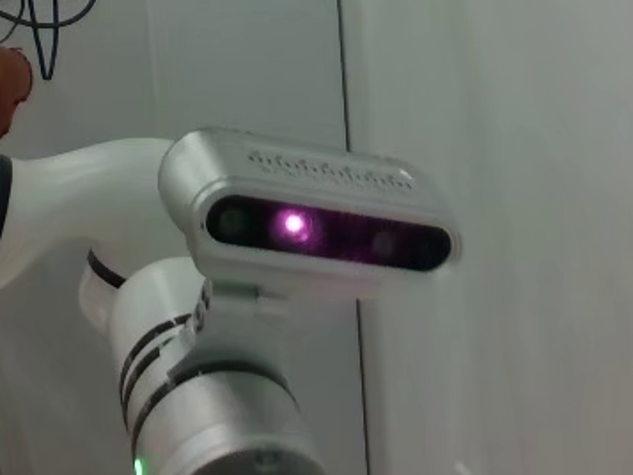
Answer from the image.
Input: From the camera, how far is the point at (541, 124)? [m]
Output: 1.26 m
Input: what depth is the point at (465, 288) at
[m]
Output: 1.49 m
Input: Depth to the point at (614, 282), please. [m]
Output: 1.14 m
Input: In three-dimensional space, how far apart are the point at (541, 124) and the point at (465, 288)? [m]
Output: 0.32 m
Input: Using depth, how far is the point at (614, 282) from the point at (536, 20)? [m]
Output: 0.32 m
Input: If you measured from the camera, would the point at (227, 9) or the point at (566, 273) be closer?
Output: the point at (566, 273)
